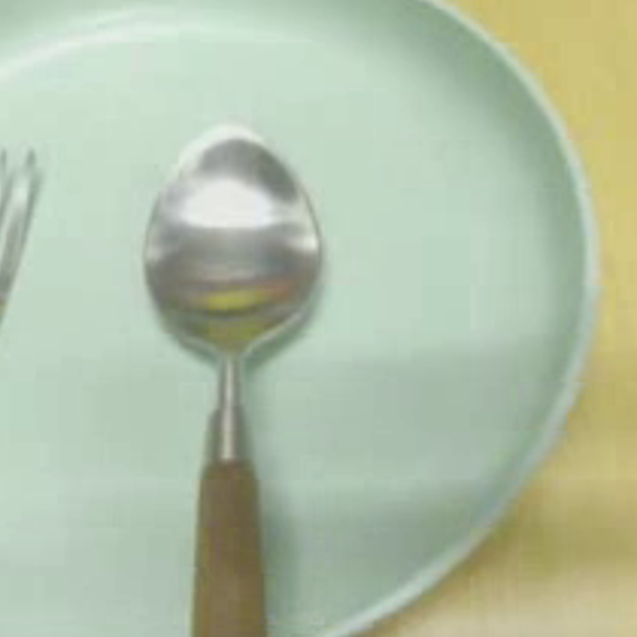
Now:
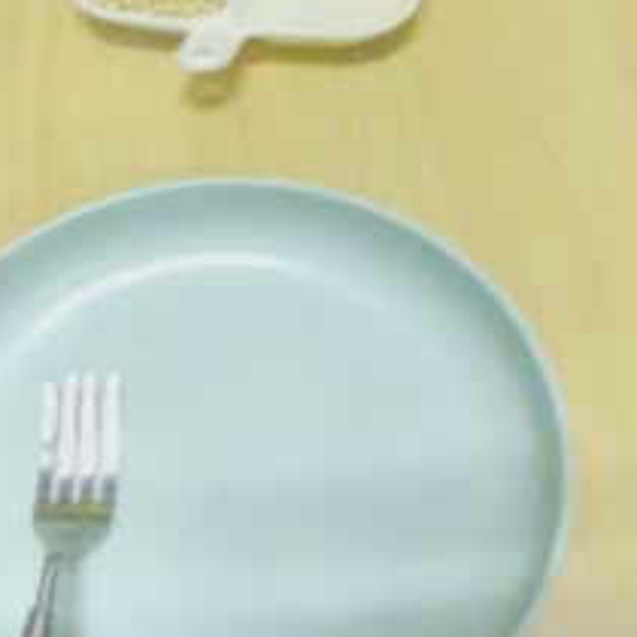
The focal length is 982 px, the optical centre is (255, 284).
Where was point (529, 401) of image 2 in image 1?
[549, 198]
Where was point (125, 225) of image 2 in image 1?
out of view
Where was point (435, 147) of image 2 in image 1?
out of view
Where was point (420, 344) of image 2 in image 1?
[416, 130]
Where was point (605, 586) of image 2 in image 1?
out of view
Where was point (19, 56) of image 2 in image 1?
out of view
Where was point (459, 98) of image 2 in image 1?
out of view
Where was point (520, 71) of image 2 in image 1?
out of view
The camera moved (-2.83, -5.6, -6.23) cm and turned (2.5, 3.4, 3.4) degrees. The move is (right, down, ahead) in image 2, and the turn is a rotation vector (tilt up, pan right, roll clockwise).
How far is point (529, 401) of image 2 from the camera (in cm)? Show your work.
In image 1: (549, 198)
Lens distortion: too large to triangulate
Depth by eye ≈ 27.4 cm
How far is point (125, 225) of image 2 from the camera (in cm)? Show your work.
In image 1: out of view, so can't triangulate
Depth by eye ≈ 32.0 cm
